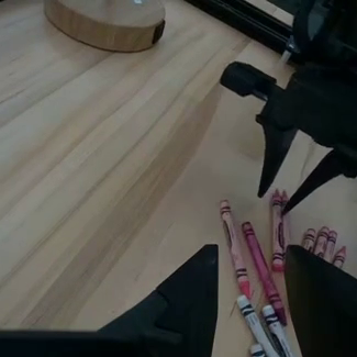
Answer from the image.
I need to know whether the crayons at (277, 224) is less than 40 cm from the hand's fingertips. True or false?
true
